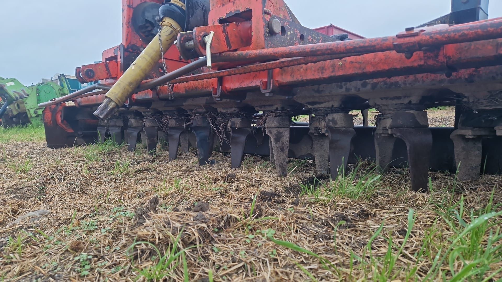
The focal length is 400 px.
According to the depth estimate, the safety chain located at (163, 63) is 6.0 feet from the camera.
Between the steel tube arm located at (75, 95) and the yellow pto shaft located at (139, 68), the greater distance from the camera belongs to the steel tube arm.
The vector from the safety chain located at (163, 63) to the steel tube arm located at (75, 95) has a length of 2.7 feet.
